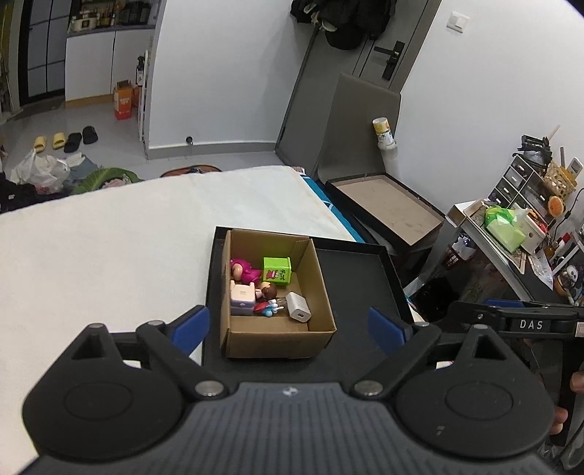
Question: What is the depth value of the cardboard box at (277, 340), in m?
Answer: 0.365 m

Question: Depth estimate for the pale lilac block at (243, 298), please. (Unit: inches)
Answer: 17.3 in

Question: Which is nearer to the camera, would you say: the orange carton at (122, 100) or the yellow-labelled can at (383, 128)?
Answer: the yellow-labelled can

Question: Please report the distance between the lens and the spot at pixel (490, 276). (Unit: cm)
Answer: 72.0 cm

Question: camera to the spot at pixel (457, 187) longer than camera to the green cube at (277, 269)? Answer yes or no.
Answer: yes

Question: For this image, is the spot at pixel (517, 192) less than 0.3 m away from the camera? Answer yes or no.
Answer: no

